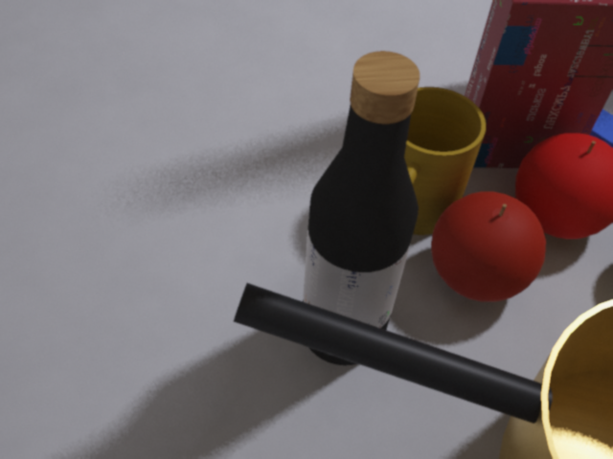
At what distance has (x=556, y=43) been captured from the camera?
489 millimetres

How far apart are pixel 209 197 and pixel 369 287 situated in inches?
8.18

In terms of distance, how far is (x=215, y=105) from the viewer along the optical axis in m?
0.626

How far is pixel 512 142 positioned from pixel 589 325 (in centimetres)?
20.1

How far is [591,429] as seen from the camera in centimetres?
45.2

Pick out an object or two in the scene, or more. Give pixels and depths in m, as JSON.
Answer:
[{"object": "bottle", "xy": [365, 200], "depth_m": 0.351}]

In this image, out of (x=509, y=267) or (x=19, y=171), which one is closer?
(x=509, y=267)

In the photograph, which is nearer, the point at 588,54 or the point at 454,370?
the point at 454,370

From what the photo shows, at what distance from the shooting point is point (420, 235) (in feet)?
1.793

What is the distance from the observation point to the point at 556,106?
53.7 centimetres

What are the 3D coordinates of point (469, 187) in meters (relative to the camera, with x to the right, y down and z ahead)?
(0.136, -0.035, 0.579)

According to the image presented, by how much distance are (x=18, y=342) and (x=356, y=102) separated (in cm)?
30.4

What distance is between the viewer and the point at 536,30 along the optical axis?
48.0 cm

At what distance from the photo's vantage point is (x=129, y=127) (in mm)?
605

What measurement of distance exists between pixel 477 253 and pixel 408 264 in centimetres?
7.7

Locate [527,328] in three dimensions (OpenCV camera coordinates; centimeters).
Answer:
(15.8, 7.1, 50.0)

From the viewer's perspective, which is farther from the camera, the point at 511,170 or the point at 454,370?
the point at 511,170

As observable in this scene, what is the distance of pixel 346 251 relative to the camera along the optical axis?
372 mm
